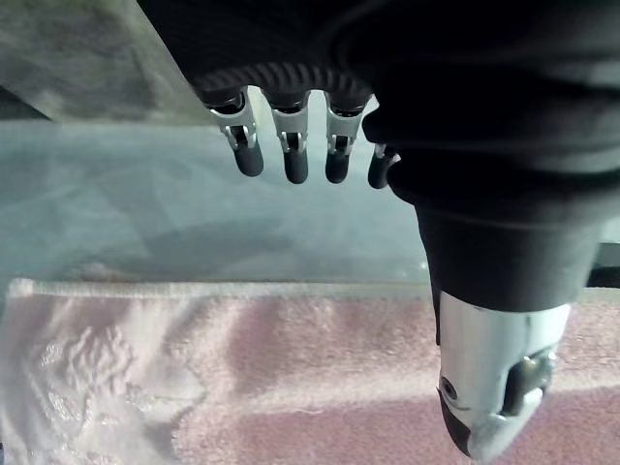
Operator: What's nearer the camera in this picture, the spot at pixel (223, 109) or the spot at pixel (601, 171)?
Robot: Out of the spot at pixel (223, 109) and the spot at pixel (601, 171), closest to the camera is the spot at pixel (601, 171).
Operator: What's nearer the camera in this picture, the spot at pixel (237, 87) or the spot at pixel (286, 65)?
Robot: Out of the spot at pixel (237, 87) and the spot at pixel (286, 65), closest to the camera is the spot at pixel (286, 65).
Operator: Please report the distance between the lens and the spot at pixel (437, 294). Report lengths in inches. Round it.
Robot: The spot at pixel (437, 294) appears at a camera distance of 3 inches.
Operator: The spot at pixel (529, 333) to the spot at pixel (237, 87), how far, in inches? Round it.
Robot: The direct distance between the spot at pixel (529, 333) and the spot at pixel (237, 87) works out to 4 inches.
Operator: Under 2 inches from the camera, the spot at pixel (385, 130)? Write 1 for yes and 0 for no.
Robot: 0
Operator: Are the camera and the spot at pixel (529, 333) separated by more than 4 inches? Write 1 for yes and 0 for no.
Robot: 0
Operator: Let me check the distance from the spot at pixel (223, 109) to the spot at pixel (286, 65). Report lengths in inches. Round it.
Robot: Measured point to point, the spot at pixel (223, 109) and the spot at pixel (286, 65) are 2 inches apart.
